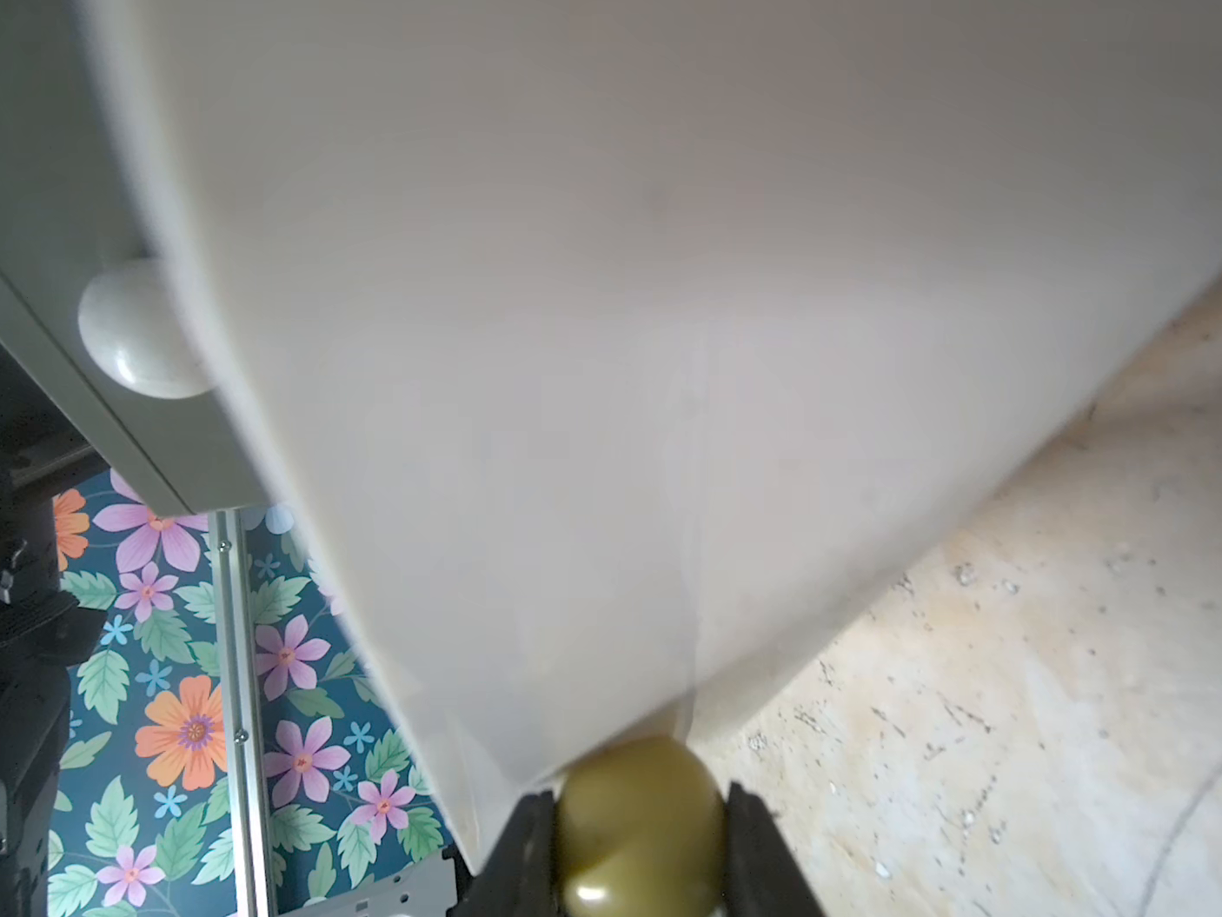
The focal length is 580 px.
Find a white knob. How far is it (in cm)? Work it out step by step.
Location: (134, 329)
Opposite edges: (93, 359), (178, 321)
Apparent size = sqrt((178 - 93)^2 + (359 - 321)^2) = 93 px
Real size ≈ 2.2 cm
Distance = focal length * real size / apparent size = 580 * 2.2 / 93 = 13.7 cm
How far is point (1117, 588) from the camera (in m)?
0.116
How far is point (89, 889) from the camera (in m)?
0.674
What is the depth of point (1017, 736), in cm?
14.2
